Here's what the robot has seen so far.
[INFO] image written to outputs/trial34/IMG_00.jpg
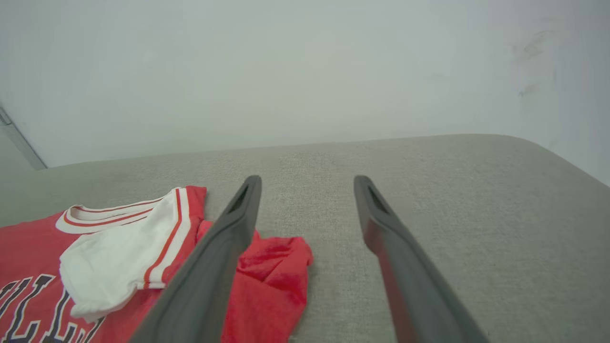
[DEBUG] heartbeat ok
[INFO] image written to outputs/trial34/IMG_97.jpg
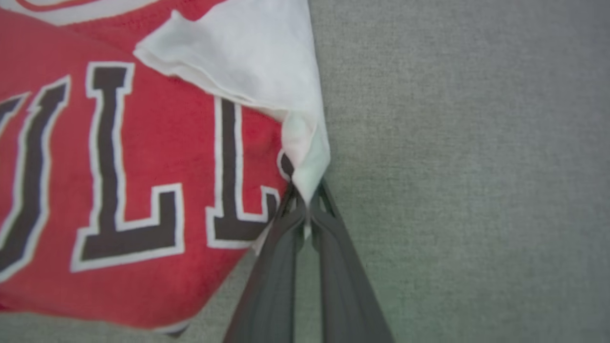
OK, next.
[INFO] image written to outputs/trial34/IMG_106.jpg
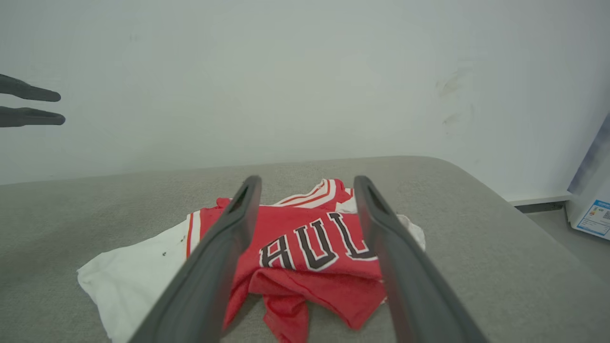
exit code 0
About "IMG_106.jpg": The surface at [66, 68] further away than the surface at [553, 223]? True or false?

false

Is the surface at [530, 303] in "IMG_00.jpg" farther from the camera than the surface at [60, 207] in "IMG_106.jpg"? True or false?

false

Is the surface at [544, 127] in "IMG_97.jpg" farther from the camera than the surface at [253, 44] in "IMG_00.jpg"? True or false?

false

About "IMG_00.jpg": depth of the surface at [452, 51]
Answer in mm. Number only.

483

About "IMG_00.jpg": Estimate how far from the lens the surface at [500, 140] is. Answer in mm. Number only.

380

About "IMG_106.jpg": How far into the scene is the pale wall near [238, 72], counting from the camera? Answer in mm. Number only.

528

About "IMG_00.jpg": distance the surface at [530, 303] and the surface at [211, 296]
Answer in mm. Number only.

227

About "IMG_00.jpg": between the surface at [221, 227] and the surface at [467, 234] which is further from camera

surface at [467, 234]

